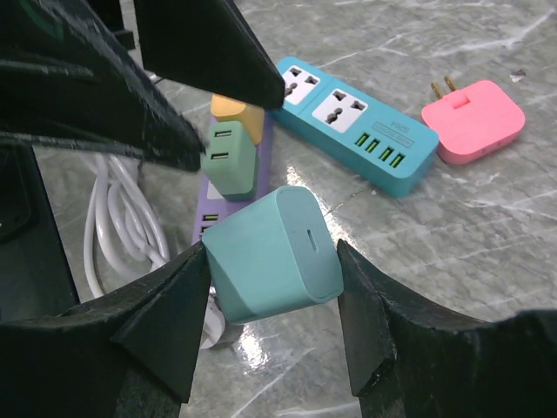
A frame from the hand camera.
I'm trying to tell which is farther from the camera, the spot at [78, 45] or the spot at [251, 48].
the spot at [251, 48]
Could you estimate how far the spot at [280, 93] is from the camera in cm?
14.0 cm
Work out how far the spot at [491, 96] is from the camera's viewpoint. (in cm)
26.7 cm
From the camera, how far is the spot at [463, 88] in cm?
29.4 cm
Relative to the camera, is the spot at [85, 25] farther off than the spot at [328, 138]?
nope
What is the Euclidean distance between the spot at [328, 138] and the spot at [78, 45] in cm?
20.4 cm
